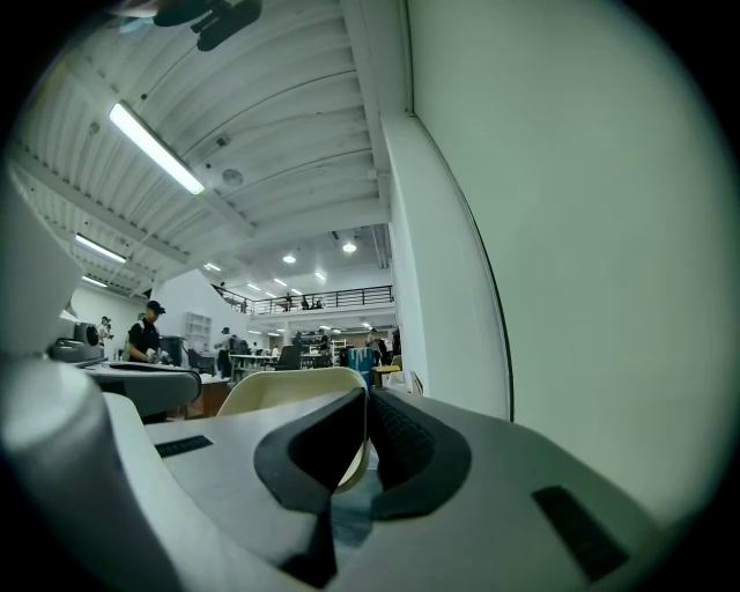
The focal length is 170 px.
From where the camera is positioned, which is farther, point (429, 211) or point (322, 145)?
point (322, 145)

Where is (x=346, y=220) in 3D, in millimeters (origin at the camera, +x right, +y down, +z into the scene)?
(-283, -953, 2009)

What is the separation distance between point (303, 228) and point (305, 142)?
3.373 ft

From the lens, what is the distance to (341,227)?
2118mm

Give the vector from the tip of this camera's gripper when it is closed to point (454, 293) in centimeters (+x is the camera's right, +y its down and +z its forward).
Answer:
(25.7, -6.6, 36.8)

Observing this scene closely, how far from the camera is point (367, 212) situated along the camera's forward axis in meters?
1.997

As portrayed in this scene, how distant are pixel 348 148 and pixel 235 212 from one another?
1.643 meters

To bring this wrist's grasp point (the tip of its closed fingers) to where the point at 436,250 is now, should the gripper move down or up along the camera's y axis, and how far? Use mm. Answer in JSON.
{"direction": "up", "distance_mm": 204}

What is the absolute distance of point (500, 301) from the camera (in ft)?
1.384

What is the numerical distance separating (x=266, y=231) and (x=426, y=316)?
249.6cm

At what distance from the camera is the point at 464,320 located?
449 mm

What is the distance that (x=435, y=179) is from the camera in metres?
0.604

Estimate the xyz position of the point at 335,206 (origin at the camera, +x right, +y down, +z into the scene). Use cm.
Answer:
(-43.0, -117.7, 205.3)

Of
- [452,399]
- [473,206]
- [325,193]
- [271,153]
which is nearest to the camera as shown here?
[452,399]

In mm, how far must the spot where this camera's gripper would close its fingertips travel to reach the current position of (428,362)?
388

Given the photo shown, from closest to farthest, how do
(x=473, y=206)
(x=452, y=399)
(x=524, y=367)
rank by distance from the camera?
(x=524, y=367) → (x=452, y=399) → (x=473, y=206)

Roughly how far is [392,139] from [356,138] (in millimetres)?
816

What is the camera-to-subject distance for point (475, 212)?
48.1 cm

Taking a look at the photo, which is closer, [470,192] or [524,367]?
[524,367]

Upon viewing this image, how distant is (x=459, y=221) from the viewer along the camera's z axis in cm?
53.5

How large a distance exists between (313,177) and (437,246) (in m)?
1.779

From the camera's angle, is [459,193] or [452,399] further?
[459,193]

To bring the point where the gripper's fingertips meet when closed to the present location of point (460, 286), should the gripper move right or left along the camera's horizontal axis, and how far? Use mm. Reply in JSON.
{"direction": "right", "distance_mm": 278}

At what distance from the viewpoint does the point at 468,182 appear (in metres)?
0.479

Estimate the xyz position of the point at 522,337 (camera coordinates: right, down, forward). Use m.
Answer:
(0.366, 0.094, 0.330)

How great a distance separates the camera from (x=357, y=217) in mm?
1999

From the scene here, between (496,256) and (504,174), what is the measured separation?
0.718ft
